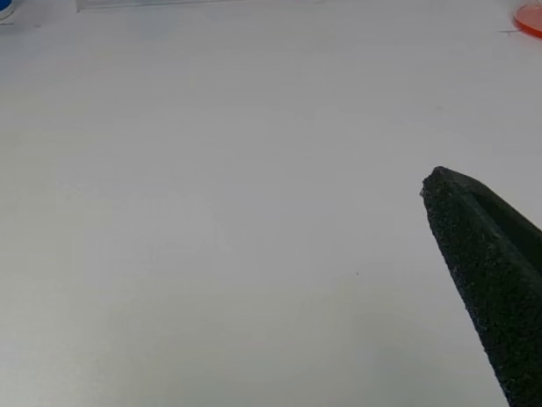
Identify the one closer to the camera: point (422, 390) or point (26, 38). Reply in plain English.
That would be point (422, 390).

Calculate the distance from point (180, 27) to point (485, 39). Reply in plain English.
Somewhere around 242 millimeters.

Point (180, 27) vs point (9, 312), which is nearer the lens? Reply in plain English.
Going with point (9, 312).

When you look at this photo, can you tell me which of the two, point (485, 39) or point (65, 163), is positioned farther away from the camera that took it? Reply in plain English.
The more distant is point (485, 39).

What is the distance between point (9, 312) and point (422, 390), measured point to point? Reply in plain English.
Straight line: 184 millimeters.

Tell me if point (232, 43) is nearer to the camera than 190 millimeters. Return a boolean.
False

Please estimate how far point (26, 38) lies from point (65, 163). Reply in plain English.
Around 192 millimeters, point to point.

